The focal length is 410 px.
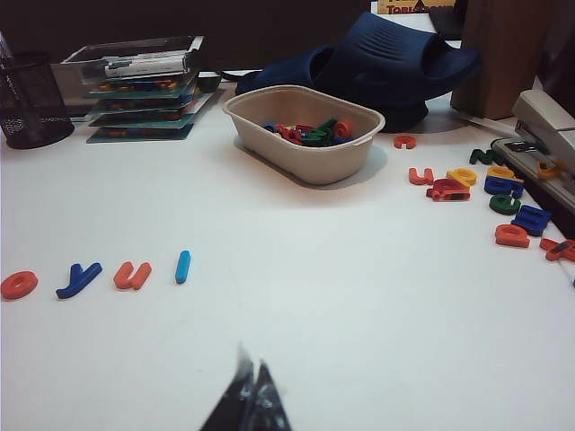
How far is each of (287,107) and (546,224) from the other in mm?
313

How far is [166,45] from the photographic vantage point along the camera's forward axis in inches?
23.60

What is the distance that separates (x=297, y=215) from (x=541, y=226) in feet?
0.65

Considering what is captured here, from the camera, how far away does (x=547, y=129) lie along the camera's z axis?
0.37 m

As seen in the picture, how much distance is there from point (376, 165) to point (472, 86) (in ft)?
0.59

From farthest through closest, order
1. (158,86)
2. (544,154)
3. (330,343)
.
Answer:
(158,86) → (544,154) → (330,343)

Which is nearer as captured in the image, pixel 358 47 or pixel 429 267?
pixel 429 267

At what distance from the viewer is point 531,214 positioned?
342 millimetres

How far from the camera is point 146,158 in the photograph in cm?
47.8

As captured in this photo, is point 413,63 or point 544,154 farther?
point 413,63

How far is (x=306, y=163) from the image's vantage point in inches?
15.04

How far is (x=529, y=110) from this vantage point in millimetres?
386

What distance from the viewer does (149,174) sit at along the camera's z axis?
44.4 centimetres

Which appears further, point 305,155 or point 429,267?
point 305,155

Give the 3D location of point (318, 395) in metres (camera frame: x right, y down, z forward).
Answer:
(0.014, 0.099, 0.225)

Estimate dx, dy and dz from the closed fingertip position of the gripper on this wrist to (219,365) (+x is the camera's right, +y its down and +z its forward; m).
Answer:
(-0.034, 0.053, 0.148)

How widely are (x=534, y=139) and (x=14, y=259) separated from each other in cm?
47.4

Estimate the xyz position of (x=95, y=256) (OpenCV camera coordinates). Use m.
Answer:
(-0.161, 0.034, 0.335)

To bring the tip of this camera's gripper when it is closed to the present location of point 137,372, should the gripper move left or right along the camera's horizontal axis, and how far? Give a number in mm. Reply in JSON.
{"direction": "left", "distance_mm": 83}

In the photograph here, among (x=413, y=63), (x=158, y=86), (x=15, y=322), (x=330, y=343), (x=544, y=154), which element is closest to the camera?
(x=330, y=343)

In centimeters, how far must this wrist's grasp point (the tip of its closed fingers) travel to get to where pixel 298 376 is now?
15.0

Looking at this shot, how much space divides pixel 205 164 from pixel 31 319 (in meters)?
0.23

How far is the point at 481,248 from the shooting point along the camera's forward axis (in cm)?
31.6

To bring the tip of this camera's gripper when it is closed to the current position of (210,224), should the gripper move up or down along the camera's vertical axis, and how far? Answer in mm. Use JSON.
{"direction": "up", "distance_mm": 28}

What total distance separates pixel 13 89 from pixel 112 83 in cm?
11.5

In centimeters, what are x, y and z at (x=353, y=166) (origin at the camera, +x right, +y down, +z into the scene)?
(5.9, -4.7, 39.9)

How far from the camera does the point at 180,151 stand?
1.605 ft
